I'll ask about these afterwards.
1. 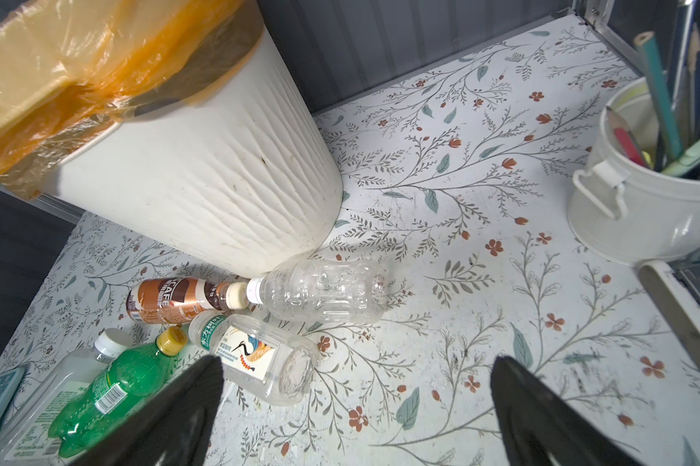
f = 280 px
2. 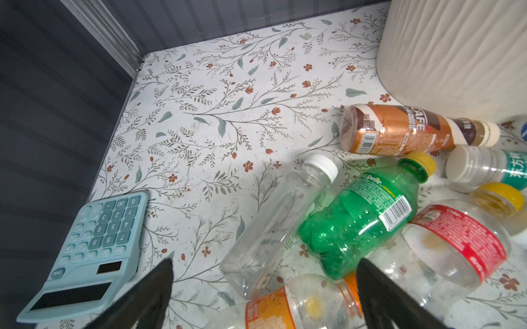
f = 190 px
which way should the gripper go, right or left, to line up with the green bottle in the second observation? right
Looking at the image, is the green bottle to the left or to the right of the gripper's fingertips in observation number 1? left
